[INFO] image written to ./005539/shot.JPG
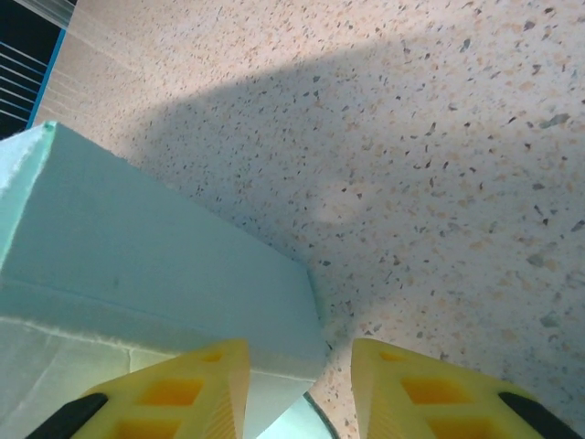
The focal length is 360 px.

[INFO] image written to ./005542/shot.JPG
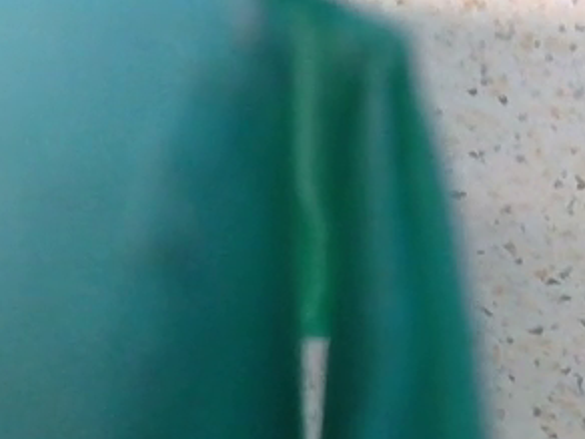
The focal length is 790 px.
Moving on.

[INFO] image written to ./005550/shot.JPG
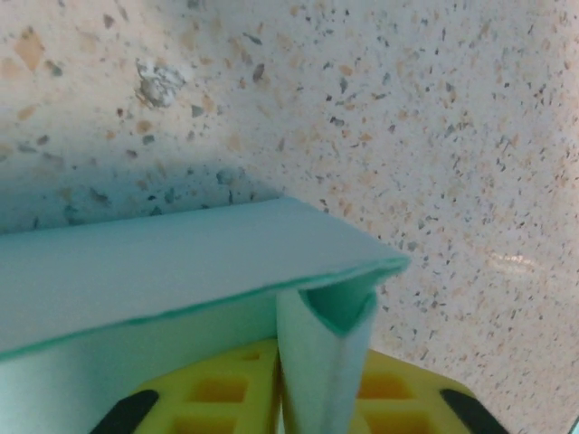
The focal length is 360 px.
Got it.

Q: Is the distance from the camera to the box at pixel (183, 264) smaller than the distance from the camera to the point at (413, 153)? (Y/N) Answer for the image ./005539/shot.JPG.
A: Y
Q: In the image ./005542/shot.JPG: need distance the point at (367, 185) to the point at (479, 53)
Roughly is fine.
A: I get 0.05 m.
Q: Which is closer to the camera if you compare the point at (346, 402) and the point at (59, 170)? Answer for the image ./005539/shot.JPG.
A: The point at (59, 170) sits closer.
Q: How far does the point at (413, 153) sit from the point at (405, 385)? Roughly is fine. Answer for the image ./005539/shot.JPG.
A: I'd say 0.09 m.
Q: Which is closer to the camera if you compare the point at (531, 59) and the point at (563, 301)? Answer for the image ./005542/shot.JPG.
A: The point at (563, 301).
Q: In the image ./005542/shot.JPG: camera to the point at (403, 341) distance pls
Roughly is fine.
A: Its depth is about 0.19 m.
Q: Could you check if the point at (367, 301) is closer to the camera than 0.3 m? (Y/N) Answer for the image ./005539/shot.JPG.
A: Y
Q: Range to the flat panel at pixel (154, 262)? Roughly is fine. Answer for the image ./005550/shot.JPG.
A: It's 0.05 m away.
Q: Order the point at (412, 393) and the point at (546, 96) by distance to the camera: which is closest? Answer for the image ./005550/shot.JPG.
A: The nearer one is the point at (412, 393).
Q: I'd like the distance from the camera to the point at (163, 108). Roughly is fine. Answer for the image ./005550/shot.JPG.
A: That's 0.06 m.
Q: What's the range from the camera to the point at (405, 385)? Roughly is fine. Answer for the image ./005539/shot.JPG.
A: About 0.07 m.
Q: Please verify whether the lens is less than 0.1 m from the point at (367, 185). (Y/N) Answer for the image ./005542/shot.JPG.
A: N
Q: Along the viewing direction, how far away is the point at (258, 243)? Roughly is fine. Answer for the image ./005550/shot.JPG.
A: Depth: 0.06 m.
